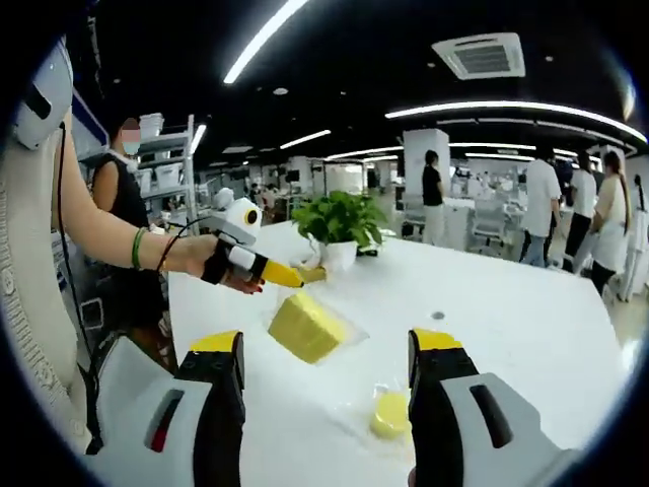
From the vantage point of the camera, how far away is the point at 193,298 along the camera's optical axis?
67.3cm

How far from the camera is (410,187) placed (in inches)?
201.78

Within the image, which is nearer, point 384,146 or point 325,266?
point 325,266

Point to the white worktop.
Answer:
[508, 304]

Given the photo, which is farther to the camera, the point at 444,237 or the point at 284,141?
the point at 284,141

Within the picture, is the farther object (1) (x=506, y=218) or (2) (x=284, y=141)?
(2) (x=284, y=141)

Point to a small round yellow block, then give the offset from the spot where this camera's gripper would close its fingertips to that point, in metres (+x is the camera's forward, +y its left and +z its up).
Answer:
[388, 414], offset (0.103, -0.082, -0.206)

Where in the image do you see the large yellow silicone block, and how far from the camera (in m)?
[304, 326], 0.234 m

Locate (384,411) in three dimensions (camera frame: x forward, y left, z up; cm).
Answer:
(23.8, -8.9, -26.0)

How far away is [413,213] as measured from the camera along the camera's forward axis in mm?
3363

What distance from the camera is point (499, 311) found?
1.467 feet

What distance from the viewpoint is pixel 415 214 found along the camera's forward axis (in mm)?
3318

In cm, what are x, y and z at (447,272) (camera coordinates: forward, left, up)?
(75.0, -48.5, -13.0)

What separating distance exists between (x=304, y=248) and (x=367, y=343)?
823 millimetres

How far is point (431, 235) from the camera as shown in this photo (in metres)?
2.858

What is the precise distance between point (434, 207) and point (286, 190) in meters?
4.382

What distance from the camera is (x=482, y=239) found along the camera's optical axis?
258.9 cm

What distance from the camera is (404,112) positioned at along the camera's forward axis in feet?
11.552

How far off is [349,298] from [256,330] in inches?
11.84

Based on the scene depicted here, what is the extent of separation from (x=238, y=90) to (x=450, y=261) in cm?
359.6
